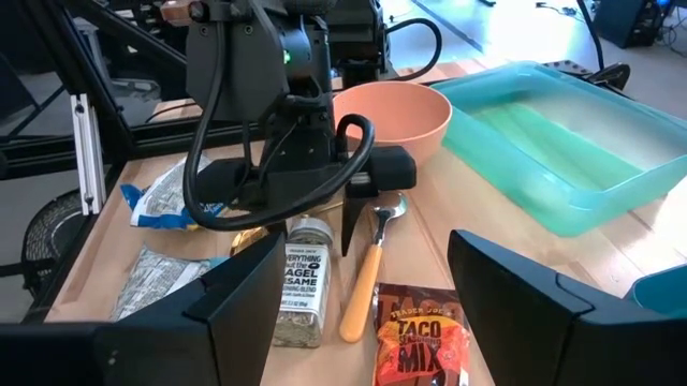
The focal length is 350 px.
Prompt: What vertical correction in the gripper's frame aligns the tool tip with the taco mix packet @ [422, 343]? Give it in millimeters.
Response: Down by 139 mm.

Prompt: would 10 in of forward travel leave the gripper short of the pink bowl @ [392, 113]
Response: Yes.

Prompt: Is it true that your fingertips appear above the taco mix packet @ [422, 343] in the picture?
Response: Yes.

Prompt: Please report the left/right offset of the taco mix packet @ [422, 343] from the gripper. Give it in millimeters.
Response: Right by 48 mm.

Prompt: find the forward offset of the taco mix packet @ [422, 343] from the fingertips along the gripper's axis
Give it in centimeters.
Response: About 10.4 cm.

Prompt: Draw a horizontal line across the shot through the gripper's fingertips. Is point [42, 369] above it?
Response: No.

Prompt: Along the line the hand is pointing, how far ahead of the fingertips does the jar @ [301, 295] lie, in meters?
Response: About 0.129 m.

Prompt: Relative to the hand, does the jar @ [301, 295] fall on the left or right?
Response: Left.

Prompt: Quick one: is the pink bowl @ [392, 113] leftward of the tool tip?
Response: No.

